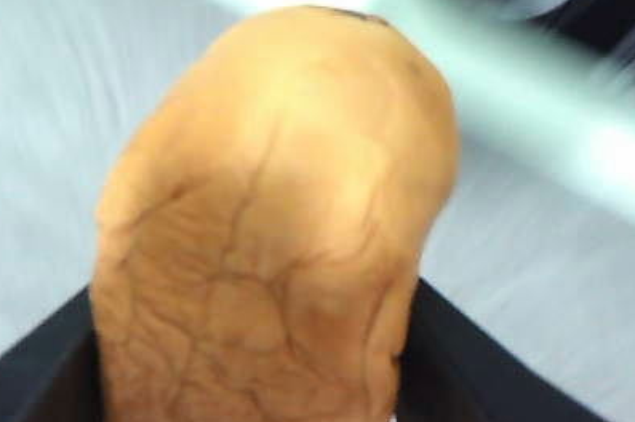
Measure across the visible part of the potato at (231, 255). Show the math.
Real size: about 4.2 cm
Endpoints: (96, 255), (419, 255)
Apparent size = 419 - 96 = 323 px
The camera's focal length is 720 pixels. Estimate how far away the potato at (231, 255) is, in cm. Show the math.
Distance from the camera = focal length * real size / apparent size = 720 * 4.2 / 323 = 9.4 cm
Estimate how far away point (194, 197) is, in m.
0.089
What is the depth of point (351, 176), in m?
0.085
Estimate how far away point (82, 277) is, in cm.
27.3
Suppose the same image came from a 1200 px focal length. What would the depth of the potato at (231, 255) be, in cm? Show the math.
Distance from the camera = focal length * real size / apparent size = 1200 * 4.2 / 323 = 15.6 cm
